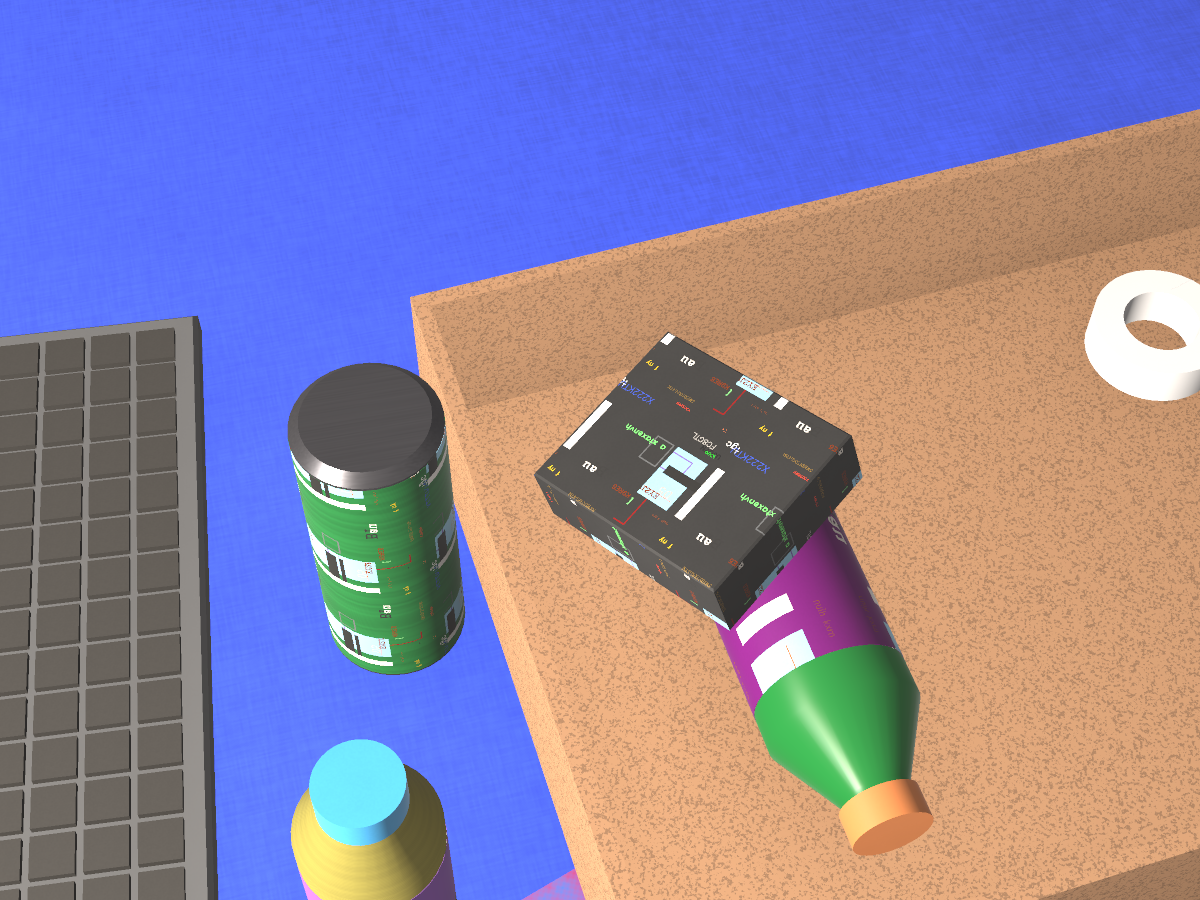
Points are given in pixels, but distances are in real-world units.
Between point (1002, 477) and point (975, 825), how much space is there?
15.7 cm

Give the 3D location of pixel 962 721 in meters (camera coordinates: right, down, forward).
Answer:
(0.137, 0.102, 0.708)

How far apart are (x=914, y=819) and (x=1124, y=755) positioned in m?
0.104

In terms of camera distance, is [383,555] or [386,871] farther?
[383,555]

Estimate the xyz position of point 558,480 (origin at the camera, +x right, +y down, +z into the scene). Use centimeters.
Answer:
(-1.5, 1.1, 68.7)

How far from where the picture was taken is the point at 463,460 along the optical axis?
0.697 m

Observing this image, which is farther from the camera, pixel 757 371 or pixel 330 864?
pixel 757 371

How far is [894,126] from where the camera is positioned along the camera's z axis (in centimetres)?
89.9

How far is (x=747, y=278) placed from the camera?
0.782 m

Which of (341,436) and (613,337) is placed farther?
(613,337)

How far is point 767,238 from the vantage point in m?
0.765

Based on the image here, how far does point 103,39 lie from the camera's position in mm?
932

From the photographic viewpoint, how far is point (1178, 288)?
80.9cm

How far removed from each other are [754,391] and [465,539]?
14.5 centimetres

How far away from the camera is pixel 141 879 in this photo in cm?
65.8

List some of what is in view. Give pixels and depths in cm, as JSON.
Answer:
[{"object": "can", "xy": [380, 514], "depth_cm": 63.1}, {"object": "box", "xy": [700, 477], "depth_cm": 67.2}]

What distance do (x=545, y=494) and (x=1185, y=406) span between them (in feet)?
0.939

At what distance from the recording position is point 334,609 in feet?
2.285
